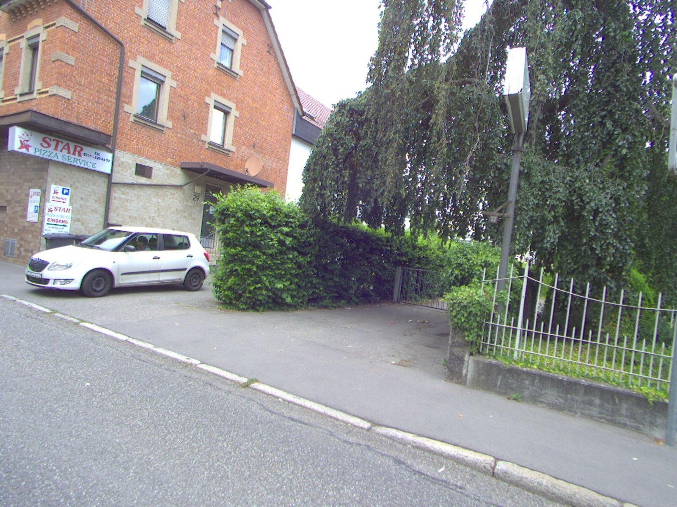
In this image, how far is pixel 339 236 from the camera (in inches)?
471

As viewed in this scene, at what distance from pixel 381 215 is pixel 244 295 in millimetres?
5369

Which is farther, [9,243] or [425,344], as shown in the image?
[9,243]

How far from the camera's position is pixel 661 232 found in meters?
8.80

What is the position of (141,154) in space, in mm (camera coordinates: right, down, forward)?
(-6516, -3135, 14151)

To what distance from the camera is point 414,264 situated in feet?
49.7

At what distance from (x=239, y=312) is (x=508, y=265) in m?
5.45

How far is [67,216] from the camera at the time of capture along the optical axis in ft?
40.6

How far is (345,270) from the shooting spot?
1214 centimetres

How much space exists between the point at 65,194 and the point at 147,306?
6.20 meters

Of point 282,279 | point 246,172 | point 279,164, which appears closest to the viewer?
point 282,279

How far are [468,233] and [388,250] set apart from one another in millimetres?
2574

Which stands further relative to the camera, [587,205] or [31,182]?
[31,182]

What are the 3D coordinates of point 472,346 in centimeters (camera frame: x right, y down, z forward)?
(174, 116, 532)

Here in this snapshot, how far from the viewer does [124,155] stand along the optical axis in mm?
13658

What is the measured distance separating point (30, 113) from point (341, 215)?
8.23 meters

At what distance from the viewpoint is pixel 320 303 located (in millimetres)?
10845

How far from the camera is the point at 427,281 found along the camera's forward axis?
1361 centimetres

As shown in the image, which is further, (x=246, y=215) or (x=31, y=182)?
(x=31, y=182)

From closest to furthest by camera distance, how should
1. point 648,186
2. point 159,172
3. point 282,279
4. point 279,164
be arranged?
point 648,186 < point 282,279 < point 159,172 < point 279,164

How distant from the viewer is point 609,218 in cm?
711

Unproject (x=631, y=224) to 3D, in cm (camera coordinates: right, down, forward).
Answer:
(515, -49, 720)

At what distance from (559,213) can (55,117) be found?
13.0 metres
